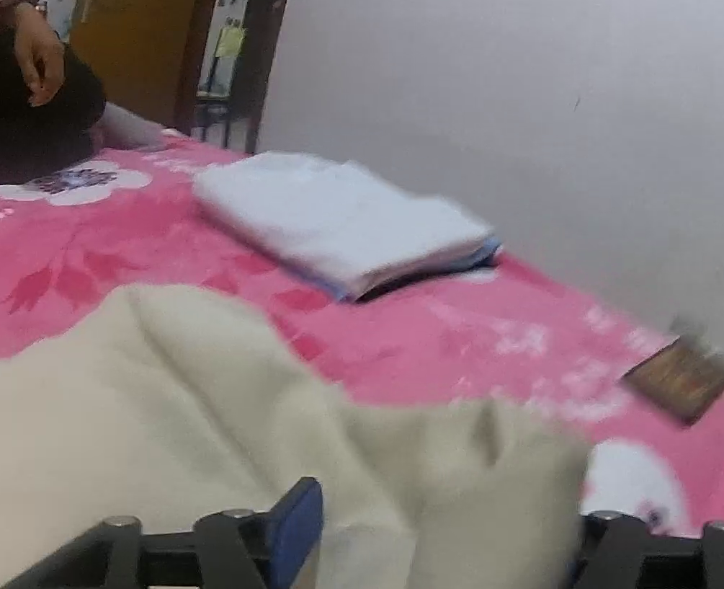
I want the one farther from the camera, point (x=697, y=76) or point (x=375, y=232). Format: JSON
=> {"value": "point (x=697, y=76)"}
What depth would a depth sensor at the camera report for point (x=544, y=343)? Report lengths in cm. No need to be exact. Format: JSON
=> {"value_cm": 44}
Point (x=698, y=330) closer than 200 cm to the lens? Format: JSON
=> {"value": true}
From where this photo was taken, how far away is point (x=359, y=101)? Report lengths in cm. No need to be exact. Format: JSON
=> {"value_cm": 170}
